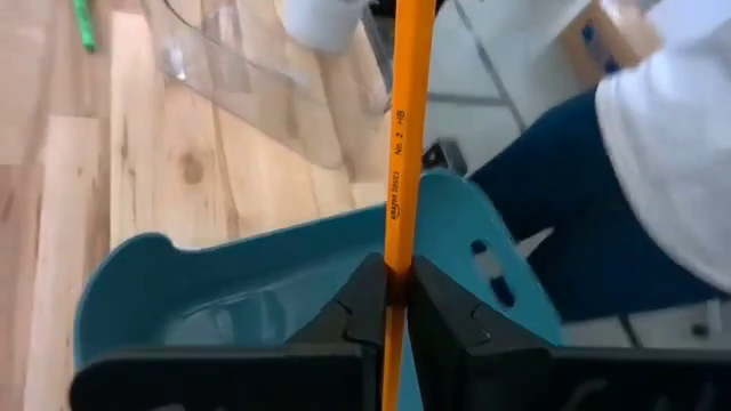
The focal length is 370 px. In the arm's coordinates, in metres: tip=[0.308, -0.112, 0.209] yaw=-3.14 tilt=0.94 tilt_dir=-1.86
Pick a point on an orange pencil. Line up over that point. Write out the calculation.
Orange pencil: at (402, 136)
Where the gripper would land: (275, 371)
Offset right in the picture ≈ -0.017 m, after correcting for the viewing angle (in raw pixels, the point is right of the landing spot)
Offset up in the picture ≈ 0.016 m
Picture right, in the arm's axes = (cos(yaw), sin(yaw)) = (cos(-3.14), sin(-3.14)) = (-1.000, -0.002)
Picture up, in the arm's axes = (-sin(yaw), cos(yaw)) = (0.002, -1.000)
Move = offset right × picture right + offset up × picture up = -0.017 × (-1.000, -0.002) + 0.016 × (0.002, -1.000) = (0.017, -0.016) m
Target = tip + move = (0.308, -0.112) + (0.017, -0.016) = (0.325, -0.128) m
Length of the move = √(0.017² + (-0.016)²) = 0.023 m
Lined up before the move (within 0.02 m)? 0.023 ≥ 0.02, so no
